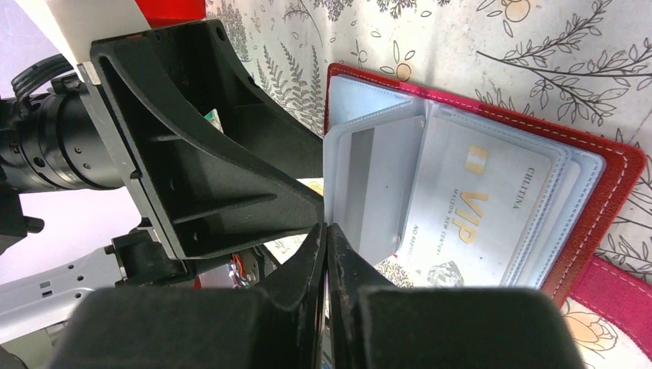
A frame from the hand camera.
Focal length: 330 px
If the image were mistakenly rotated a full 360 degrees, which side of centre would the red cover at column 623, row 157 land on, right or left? Right.
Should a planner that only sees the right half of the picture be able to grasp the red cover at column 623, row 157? Yes.
